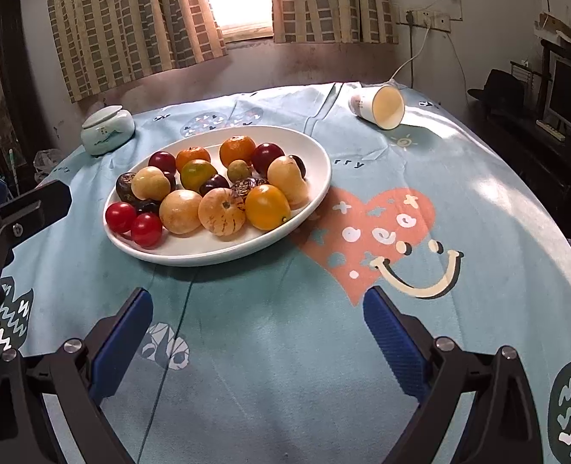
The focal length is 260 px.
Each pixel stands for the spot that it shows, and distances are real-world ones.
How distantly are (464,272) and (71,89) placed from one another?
1581mm

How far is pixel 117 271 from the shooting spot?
22.0 cm

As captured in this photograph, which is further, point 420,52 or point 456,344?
point 420,52

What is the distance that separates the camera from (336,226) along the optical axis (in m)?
0.237

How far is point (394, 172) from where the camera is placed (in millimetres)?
285

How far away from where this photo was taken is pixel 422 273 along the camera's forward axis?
18.6 centimetres

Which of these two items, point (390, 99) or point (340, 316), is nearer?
point (340, 316)

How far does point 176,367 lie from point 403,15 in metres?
1.258

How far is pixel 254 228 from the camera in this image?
0.782ft

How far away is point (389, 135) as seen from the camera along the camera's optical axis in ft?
1.172

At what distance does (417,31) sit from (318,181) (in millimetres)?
1059

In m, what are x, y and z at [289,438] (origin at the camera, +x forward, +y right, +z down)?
(0.117, 0.006, 0.119)

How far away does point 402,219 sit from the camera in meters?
0.231

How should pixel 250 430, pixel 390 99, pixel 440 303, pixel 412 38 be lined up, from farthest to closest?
1. pixel 412 38
2. pixel 390 99
3. pixel 440 303
4. pixel 250 430

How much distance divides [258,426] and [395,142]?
14.46 inches

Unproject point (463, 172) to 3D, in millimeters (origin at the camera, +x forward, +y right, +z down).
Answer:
(260, 219, -67)

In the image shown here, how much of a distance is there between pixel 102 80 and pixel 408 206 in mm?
1320

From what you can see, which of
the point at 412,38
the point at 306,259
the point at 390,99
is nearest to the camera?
the point at 306,259

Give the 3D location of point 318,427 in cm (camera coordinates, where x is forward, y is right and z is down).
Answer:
(12.0, 2.2, 11.3)

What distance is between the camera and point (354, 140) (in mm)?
350

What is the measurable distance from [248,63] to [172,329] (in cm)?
107.6

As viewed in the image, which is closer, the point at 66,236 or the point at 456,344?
the point at 456,344

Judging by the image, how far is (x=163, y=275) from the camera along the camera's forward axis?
0.213 meters
